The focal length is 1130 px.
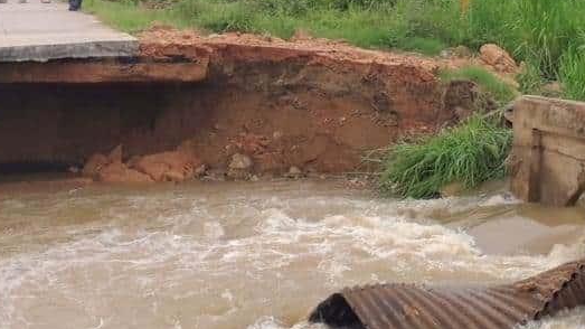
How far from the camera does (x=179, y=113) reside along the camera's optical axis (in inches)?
651

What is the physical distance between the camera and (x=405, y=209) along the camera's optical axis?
12.7 metres

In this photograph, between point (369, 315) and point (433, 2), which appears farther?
point (433, 2)

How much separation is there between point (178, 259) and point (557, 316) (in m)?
4.38

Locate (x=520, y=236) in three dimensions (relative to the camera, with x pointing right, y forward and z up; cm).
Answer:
(222, 1086, -70)

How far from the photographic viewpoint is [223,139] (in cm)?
1616

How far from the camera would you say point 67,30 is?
17431 millimetres

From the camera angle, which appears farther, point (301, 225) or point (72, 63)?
point (72, 63)

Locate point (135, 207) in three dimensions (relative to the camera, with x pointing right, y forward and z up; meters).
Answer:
(-1.86, 14.02, -0.52)

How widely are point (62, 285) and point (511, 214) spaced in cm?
452

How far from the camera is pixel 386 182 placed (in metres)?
13.9

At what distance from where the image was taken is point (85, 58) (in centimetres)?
1550

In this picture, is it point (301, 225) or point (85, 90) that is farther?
point (85, 90)

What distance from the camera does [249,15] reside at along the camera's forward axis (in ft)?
57.8

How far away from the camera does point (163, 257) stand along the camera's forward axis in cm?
1115

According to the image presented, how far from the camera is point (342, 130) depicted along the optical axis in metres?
15.7

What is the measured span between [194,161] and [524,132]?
217 inches

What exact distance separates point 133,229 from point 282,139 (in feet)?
12.5

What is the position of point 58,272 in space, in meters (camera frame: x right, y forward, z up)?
(-2.14, 10.84, -1.00)

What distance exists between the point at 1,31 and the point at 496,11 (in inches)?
285

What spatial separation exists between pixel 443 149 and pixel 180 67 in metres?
4.24

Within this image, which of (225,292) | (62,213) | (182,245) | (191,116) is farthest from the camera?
(191,116)

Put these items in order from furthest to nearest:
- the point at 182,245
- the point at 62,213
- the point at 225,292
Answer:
the point at 62,213
the point at 182,245
the point at 225,292
